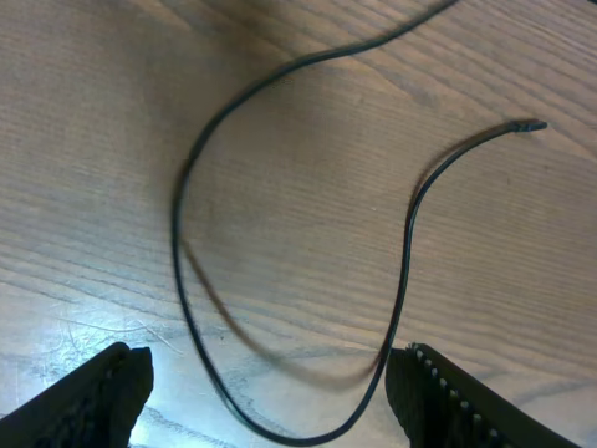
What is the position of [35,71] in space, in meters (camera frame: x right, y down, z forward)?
(-0.154, -0.089, 0.225)

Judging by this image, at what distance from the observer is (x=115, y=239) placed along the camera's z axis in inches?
9.37

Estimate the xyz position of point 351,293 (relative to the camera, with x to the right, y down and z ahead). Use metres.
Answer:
(0.036, 0.048, 0.284)

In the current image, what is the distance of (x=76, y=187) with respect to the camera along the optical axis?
0.760 ft

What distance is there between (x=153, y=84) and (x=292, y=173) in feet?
0.343

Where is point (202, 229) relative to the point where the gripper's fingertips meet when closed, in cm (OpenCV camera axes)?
(-5.4, -3.0, 15.9)

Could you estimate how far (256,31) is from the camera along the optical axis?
0.868ft

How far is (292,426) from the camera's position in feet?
0.891

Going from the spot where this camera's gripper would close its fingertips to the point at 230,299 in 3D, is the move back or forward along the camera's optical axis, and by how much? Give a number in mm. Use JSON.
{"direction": "forward", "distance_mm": 164}

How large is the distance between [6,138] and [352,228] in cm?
22.1

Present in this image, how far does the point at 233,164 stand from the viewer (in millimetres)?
260

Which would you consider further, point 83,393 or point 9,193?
point 9,193

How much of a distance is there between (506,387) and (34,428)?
34.8 cm

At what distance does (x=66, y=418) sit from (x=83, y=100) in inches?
8.67

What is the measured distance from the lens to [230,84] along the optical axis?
259mm

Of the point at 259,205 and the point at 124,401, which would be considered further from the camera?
the point at 259,205

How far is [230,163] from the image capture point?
25.9cm

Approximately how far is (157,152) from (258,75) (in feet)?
0.273

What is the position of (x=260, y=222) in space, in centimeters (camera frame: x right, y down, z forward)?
(-2.5, -0.1, 26.5)

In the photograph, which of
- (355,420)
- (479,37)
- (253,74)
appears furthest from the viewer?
(479,37)

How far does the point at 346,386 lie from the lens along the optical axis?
0.283 meters

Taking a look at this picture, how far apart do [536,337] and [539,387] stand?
4.0 centimetres

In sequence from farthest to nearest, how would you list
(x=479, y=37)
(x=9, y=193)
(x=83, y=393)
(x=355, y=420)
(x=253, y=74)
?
(x=479, y=37) → (x=355, y=420) → (x=253, y=74) → (x=9, y=193) → (x=83, y=393)

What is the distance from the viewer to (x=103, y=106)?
23.6cm

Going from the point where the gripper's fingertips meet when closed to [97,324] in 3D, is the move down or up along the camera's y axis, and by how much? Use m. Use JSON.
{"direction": "down", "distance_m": 0.027}

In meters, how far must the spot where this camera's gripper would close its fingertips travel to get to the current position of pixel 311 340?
0.187

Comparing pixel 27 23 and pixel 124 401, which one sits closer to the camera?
pixel 124 401
